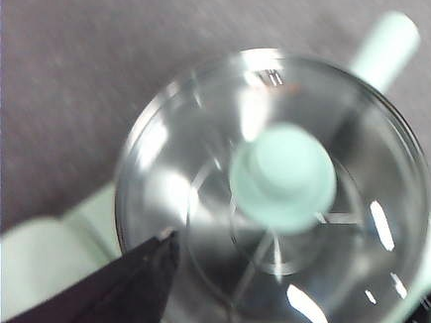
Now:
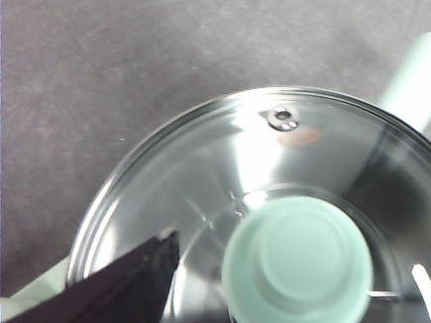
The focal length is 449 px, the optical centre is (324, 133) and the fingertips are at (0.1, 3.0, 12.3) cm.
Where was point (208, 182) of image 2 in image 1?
[214, 129]
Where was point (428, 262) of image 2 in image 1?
[382, 198]
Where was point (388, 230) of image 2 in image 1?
[355, 173]
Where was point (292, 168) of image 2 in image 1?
[280, 118]
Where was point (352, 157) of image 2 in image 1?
[327, 108]
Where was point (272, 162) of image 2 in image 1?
[265, 113]
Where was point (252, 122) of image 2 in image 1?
[248, 79]
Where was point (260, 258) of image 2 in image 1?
[259, 162]
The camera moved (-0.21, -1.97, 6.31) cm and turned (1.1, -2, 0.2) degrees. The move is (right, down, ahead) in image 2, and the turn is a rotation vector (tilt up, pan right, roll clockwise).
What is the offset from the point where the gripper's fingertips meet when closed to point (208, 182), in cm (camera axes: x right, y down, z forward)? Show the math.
Match in image 1: (214, 129)
Lens distortion: small
Corrected for the turn = (214, 129) rotated by (-1.1, 2, -0.2) degrees = (230, 138)
Parallax in y = 138 - 182 = -44 px
Pixels from centre = 138 - 133 = 5 px
Depth = (focal length · move down - pixels from centre · move ahead) / parallax = (449 · (-1.97) - 5 · 6.31) / (-44) = (-884.53 - 31.55) / (-44) = -916.08 / (-44) = 20.8 cm
Right of the camera = (x - centre x) · depth / focal length = (208 - 324) · 20.8 / 449 = -5.4 cm
Down from the camera = (y - centre y) · depth / focal length = (182 - 133) · 20.8 / 449 = 2.3 cm
Offset = (right, down, depth) - fingertips = (-5.4, 2.3, 20.8) - (0.1, 3.0, 12.3) = (-5.5, -0.7, 8.5) cm
If I closed now, would that point be between the fingertips? no
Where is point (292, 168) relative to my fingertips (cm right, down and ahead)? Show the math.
Match in image 1: (280, 118)
Lens distortion: small
Corrected for the turn = (280, 118) rotated by (-1.1, 2, -0.2) degrees = (296, 127)
Parallax in y = 127 - 168 = -41 px
Pixels from centre = 127 - 133 = -6 px
Depth = (focal length · move down - pixels from centre · move ahead) / parallax = (449 · (-1.97) - (-6) · 6.31) / (-41) = (-884.53 - (-37.86)) / (-41) = -846.67 / (-41) = 20.7 cm
Right of the camera = (x - centre x) · depth / focal length = (292 - 324) · 20.7 / 449 = -1.5 cm
Down from the camera = (y - centre y) · depth / focal length = (168 - 133) · 20.7 / 449 = 1.6 cm
Offset = (right, down, depth) - fingertips = (-1.5, 1.6, 20.7) - (0.1, 3.0, 12.3) = (-1.6, -1.4, 8.4) cm
If I closed now, would that point be between the fingertips? no
